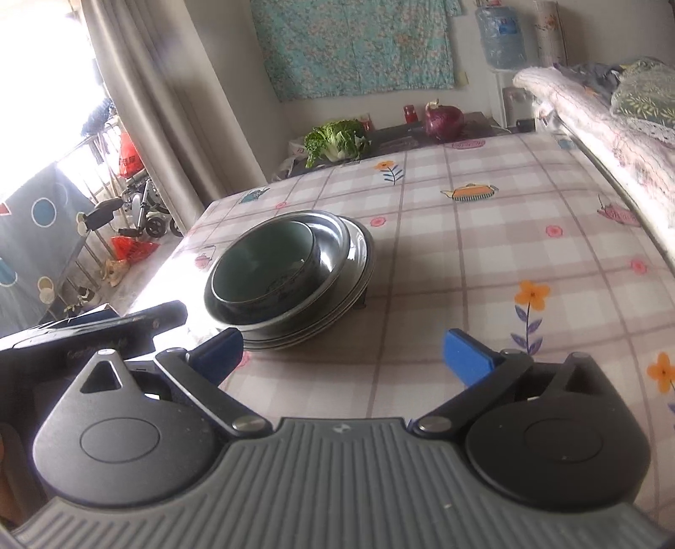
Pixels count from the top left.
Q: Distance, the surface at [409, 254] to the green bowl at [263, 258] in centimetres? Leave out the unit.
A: 16.3
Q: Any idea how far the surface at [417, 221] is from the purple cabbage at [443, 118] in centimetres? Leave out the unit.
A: 38.0
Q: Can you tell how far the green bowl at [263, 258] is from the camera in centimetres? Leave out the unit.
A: 34.8
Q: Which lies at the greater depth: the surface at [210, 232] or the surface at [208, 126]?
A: surface at [208, 126]
